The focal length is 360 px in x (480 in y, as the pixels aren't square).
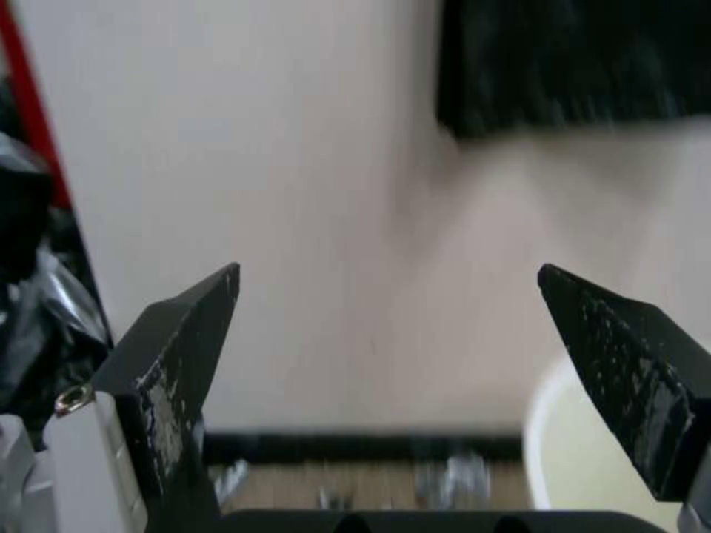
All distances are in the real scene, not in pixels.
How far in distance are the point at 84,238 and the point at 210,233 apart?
0.173 metres

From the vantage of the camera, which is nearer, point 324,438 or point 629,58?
point 629,58

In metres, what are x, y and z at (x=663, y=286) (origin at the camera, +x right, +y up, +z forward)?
(0.381, -0.018, 0.442)

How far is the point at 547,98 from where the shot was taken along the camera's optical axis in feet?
1.140

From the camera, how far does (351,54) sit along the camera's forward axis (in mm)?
374

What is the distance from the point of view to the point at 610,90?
0.336 metres

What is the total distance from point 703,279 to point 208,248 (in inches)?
24.00

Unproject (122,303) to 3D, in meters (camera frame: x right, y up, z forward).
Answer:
(-0.312, -0.037, 0.484)

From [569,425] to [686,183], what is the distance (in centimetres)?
28.6

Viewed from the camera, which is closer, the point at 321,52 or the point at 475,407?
the point at 321,52

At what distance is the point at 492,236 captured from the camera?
1.418ft

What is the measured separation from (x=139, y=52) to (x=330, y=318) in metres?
0.313

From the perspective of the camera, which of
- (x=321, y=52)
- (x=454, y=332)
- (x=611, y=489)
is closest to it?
(x=611, y=489)

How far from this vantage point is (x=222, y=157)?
41.6cm

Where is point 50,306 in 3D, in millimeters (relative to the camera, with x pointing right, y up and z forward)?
(-377, -38, 445)

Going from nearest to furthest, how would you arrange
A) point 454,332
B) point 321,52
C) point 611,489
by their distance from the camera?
point 611,489 → point 321,52 → point 454,332

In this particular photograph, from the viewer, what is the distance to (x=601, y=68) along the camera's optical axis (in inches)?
13.07

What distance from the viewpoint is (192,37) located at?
37.7 centimetres

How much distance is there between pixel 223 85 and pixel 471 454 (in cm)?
49.7

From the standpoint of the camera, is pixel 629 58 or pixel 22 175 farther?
pixel 22 175

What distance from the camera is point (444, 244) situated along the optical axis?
0.438 m

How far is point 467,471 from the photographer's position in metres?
0.527

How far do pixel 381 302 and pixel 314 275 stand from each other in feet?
0.296
